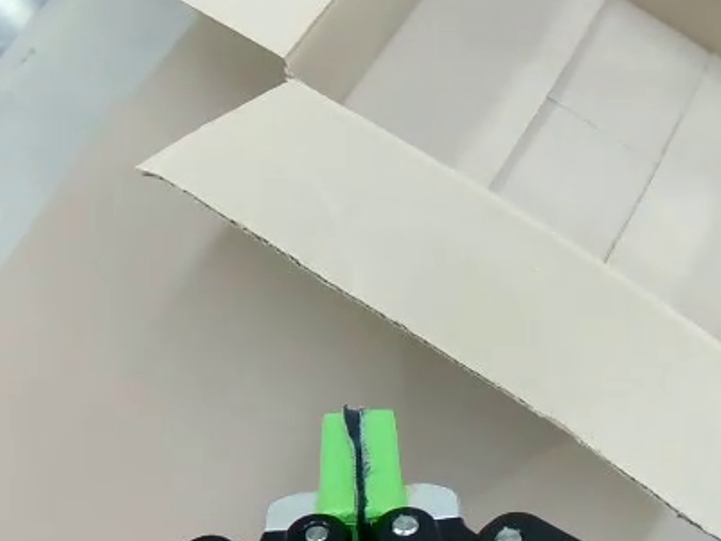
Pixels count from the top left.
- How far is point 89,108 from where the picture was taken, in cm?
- 148.2 centimeters
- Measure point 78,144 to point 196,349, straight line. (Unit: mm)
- 1231 millimeters
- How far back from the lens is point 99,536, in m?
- 0.409 meters
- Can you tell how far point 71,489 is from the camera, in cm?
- 41.6 centimeters
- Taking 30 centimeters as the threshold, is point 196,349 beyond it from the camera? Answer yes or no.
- yes
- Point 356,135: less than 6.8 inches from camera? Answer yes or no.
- no
